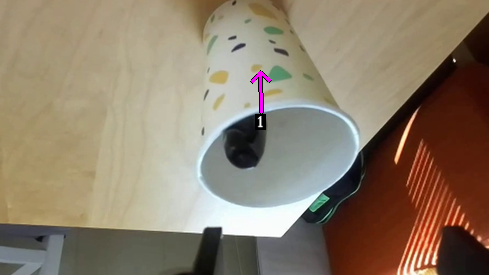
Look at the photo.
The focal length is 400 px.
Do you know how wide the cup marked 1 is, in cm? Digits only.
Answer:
6.9
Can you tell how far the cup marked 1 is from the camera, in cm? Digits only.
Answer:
19.5
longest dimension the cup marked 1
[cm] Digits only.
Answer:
11.4
